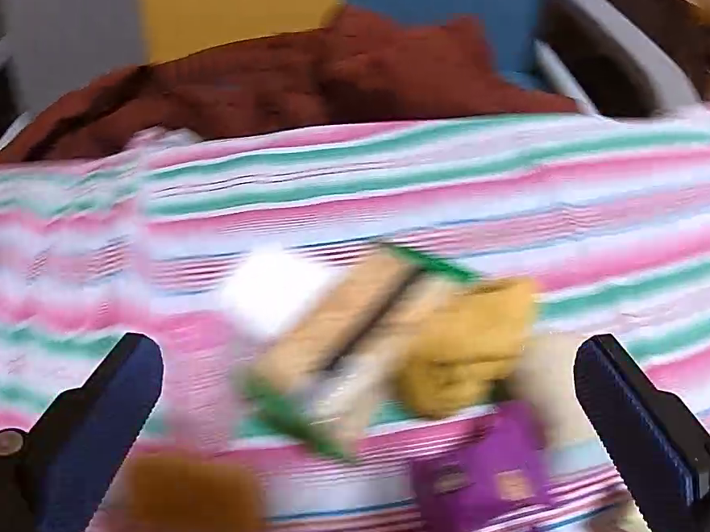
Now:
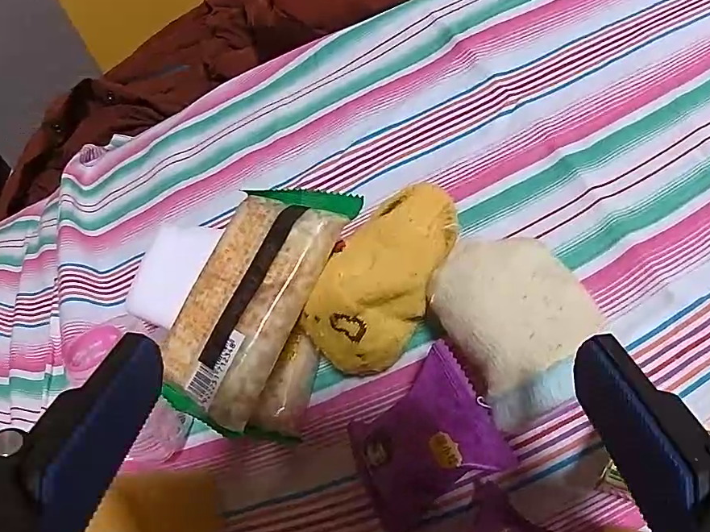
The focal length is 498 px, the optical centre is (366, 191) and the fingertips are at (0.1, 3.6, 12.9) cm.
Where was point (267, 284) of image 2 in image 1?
[383, 322]
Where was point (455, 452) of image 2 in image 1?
[519, 488]
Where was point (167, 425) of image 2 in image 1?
[221, 423]
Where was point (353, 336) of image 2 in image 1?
[440, 383]
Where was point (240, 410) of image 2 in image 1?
[332, 425]
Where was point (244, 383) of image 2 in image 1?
[347, 401]
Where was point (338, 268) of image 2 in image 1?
[441, 324]
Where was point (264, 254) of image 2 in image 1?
[389, 297]
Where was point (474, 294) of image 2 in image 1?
[535, 373]
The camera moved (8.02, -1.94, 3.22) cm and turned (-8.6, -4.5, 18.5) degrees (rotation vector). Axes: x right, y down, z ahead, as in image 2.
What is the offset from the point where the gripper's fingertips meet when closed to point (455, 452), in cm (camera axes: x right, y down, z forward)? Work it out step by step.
In image 1: (519, 488)
Lens distortion: too large to triangulate
Depth by eye: about 15.2 cm
Right of the camera: about 3.1 cm
Down from the camera: about 9.0 cm
Offset = (right, down, depth) - fingertips = (3.1, 9.0, 15.2) - (0.1, 3.6, 12.9) = (3.0, 5.4, 2.3) cm
Between the fingers? no
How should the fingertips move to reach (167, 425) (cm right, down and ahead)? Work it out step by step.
In image 1: (221, 423)
Lens distortion: too large to triangulate
Depth by eye: about 21.6 cm
Right of the camera: about -10.0 cm
Down from the camera: about 11.8 cm
Offset = (right, down, depth) - fingertips = (-10.0, 11.8, 21.6) - (0.1, 3.6, 12.9) = (-10.1, 8.2, 8.7) cm
Between the fingers? no
